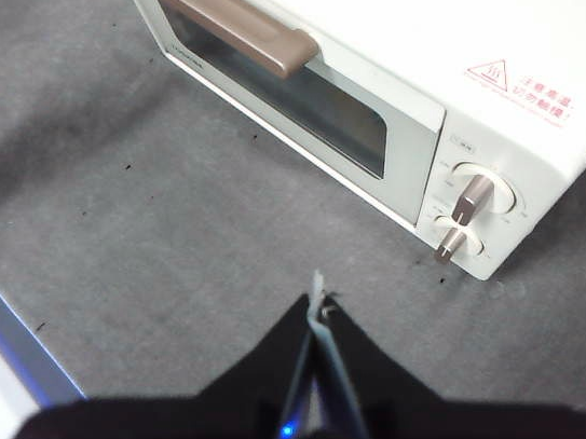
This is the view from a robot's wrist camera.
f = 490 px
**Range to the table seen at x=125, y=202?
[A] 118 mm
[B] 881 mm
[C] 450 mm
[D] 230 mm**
[C]

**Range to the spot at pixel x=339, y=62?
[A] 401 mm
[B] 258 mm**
[B]

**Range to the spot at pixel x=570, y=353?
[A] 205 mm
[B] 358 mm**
[B]

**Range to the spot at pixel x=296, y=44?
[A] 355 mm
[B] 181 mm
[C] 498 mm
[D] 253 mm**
[D]

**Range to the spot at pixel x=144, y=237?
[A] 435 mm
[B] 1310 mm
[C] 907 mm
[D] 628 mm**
[A]

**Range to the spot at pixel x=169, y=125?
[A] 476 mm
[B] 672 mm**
[A]

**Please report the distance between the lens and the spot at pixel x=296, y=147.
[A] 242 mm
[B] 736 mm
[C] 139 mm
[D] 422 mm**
[D]

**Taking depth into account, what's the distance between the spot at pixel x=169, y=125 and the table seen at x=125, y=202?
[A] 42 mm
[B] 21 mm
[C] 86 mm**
[C]

